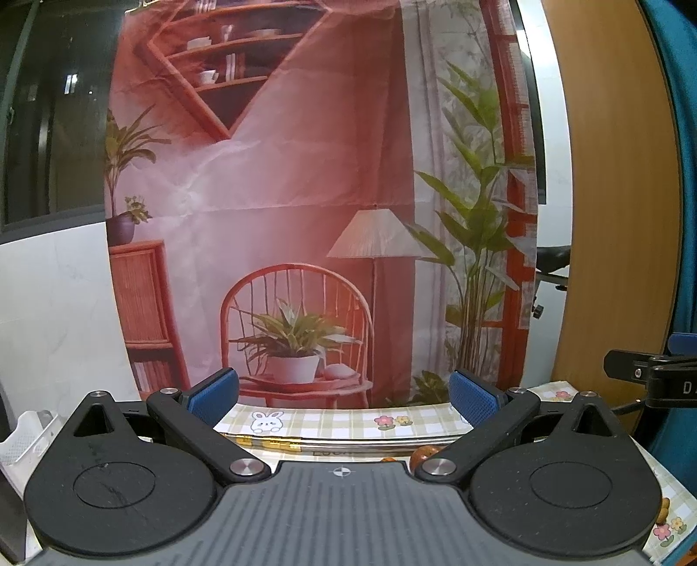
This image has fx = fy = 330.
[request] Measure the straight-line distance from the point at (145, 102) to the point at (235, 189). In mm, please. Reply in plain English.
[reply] In the real scene, the point at (145, 102) and the point at (235, 189) are separated by 409 mm, point to point.
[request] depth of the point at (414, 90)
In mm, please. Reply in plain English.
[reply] The distance from the camera to the point at (414, 90) is 711 mm.
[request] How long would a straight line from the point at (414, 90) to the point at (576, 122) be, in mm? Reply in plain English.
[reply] The direct distance between the point at (414, 90) and the point at (576, 122) works out to 435 mm.
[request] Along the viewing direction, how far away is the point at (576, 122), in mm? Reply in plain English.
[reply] Along the camera's viewing axis, the point at (576, 122) is 569 mm out.
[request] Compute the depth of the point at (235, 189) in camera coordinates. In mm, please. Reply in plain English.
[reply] From the viewpoint of this photo, the point at (235, 189) is 757 mm away.
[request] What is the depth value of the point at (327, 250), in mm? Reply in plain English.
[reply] From the lens, the point at (327, 250) is about 806 mm away.
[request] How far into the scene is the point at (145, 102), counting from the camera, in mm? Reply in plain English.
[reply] As far as I can tell, the point at (145, 102) is 676 mm from the camera.
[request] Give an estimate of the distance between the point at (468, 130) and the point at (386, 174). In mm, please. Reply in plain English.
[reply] The estimated distance from the point at (386, 174) to the point at (468, 130) is 266 mm.
